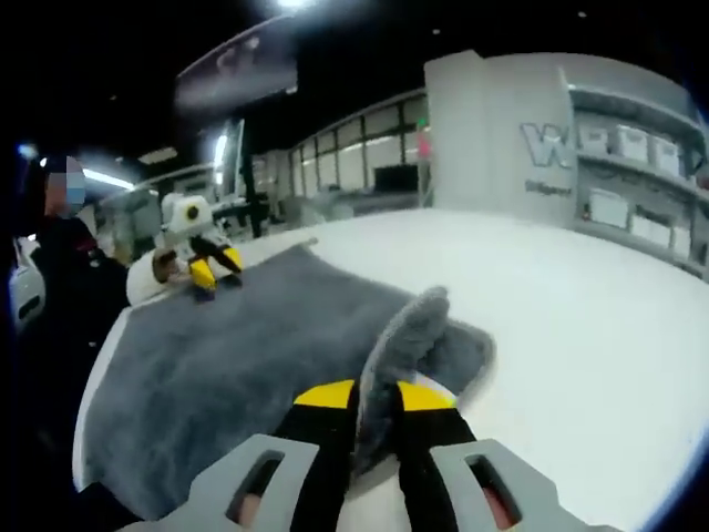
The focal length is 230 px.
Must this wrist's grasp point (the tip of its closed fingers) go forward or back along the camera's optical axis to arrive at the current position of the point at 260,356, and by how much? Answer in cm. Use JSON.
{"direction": "forward", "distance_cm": 2.5}

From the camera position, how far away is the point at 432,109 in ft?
7.35

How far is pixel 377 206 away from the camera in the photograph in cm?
243.1

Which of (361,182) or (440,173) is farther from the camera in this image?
(361,182)

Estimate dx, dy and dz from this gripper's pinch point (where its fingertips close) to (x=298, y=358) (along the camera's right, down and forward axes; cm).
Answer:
(-6.1, 0.3, 2.4)

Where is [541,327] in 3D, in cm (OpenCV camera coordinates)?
(16.2, 4.9, 17.5)

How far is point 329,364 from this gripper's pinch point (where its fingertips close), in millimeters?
43

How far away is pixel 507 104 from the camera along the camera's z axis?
5.477 ft

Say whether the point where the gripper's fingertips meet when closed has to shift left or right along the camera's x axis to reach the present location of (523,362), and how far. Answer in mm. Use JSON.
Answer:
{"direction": "right", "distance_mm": 106}

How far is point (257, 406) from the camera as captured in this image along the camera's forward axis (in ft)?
0.37

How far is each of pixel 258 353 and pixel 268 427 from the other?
6.7cm

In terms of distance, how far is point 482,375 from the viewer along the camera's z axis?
0.14m

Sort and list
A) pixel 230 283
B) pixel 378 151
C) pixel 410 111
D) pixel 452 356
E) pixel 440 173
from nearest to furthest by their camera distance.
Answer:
pixel 452 356
pixel 230 283
pixel 440 173
pixel 410 111
pixel 378 151

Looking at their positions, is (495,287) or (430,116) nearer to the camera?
(495,287)

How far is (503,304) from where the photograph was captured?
22.2cm

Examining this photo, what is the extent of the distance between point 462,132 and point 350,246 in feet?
8.36

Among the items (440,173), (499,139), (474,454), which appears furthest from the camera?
(440,173)

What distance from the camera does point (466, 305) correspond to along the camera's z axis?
227mm

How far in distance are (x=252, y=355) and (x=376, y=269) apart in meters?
0.22

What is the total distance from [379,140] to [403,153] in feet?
2.09

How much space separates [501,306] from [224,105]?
876mm

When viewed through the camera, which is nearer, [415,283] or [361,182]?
[415,283]

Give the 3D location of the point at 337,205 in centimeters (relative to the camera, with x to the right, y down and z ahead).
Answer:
(-32.6, -71.2, 230.9)

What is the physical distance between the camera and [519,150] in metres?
1.82

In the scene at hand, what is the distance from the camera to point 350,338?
0.17 meters

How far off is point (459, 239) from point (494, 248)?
8.9 cm

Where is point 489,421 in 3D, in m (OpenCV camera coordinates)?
(0.070, 0.086, 0.105)
